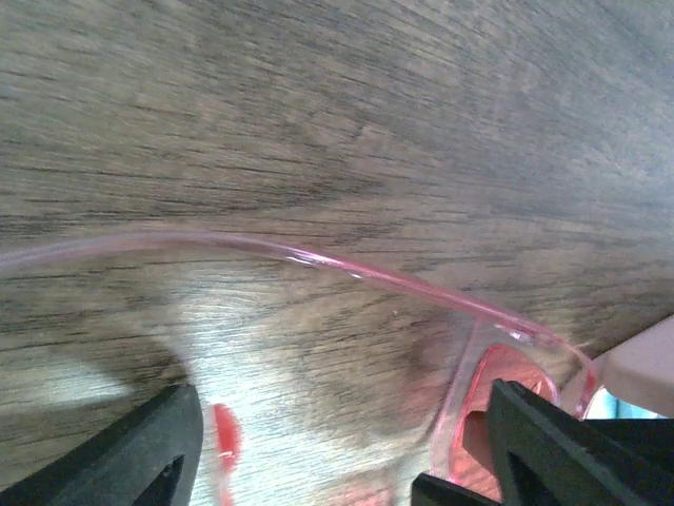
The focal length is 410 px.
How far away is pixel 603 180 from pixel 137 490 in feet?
0.587

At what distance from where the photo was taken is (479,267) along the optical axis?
137 mm

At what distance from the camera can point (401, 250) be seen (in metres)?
0.117

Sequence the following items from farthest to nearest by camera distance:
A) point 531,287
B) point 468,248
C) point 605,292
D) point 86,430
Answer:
point 605,292 > point 531,287 > point 468,248 > point 86,430

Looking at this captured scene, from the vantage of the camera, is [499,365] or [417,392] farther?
[499,365]

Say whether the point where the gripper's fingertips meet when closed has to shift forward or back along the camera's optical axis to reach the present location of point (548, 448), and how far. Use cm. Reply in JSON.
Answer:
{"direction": "back", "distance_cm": 3.0}

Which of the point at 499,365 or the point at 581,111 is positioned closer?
the point at 581,111

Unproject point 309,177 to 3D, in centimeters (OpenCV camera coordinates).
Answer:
(-0.7, -1.8, 9.5)

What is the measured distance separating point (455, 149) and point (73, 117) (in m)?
0.090

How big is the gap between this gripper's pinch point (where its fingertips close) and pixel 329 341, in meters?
0.022

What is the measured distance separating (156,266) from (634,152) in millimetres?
183

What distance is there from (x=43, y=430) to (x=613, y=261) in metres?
0.213

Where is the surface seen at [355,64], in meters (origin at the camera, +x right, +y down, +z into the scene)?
(0.003, -0.043, 0.093)

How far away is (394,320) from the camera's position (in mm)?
124

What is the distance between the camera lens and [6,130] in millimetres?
65

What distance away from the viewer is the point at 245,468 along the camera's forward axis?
0.112 metres

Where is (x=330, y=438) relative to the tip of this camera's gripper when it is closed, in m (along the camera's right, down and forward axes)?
(-0.004, 0.020, 0.030)

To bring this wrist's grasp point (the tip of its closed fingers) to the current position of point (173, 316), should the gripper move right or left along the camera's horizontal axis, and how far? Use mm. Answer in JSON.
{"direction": "left", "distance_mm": 37}

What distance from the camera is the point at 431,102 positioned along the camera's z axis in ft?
0.349

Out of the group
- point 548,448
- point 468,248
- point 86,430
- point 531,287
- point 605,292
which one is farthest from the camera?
point 605,292

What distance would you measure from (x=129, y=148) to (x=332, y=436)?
97 mm

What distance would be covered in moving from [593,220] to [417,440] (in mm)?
111

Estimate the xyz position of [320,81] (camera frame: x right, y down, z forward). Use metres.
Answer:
(-0.005, -0.038, 0.090)

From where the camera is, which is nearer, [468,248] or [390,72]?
[390,72]

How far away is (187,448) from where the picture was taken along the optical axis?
84 millimetres

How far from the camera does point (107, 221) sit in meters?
0.077

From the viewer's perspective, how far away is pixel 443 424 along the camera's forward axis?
15.5 centimetres
